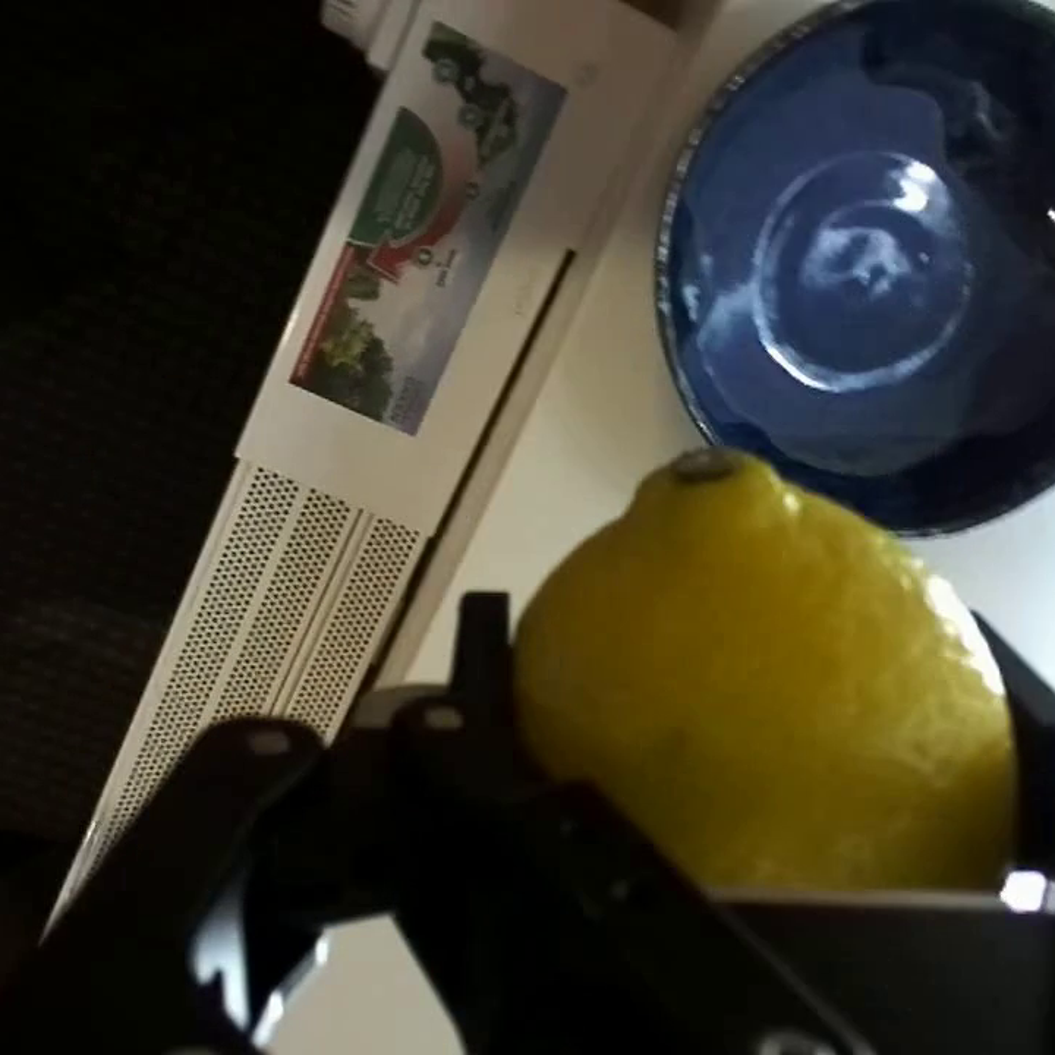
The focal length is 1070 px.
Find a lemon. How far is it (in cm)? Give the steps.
Pixel: (761, 676)
Edge pixels: (577, 550), (1007, 865)
Size in the image = sqrt((1007 - 577)**2 + (865 - 550)**2) = 533 px
True size ~ 6.4 cm
Depth = focal length * true size / size in the image = 1070 * 6.4 / 533 = 12.8 cm
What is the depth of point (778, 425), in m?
0.455
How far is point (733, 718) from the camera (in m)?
0.120
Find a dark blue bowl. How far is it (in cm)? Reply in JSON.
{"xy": [923, 221], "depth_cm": 43.1}
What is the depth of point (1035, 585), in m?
0.617
